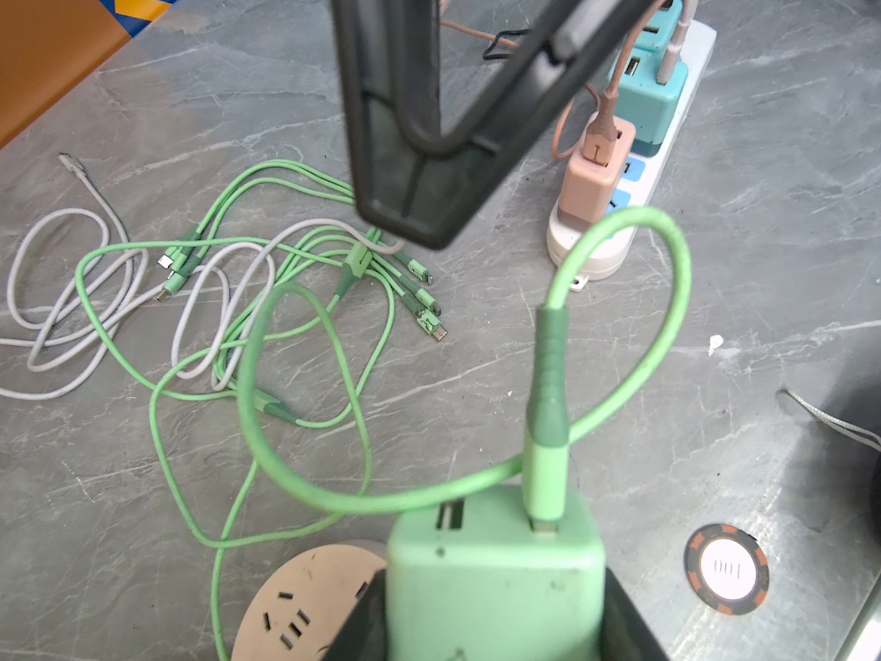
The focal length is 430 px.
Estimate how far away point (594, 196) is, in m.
0.23
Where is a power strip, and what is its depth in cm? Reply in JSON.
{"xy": [642, 175], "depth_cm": 26.8}
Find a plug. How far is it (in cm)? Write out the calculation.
Position in the image: (591, 177)
Endpoints: (568, 161), (618, 182)
Size in pixels = √((618 - 568)² + (182 - 161)²) = 54 px
Actual size ≈ 2.7 cm
Depth = focal length × actual size / size in pixels = 430 × 2.7 / 54 = 21.5 cm
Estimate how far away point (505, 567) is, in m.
0.07
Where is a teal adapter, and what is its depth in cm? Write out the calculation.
Position in the image: (493, 588)
Endpoints: (385, 610), (602, 614)
Size in pixels = √((602 - 385)² + (614 - 610)²) = 217 px
Actual size ≈ 3.8 cm
Depth = focal length × actual size / size in pixels = 430 × 3.8 / 217 = 7.5 cm
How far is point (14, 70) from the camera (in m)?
0.40
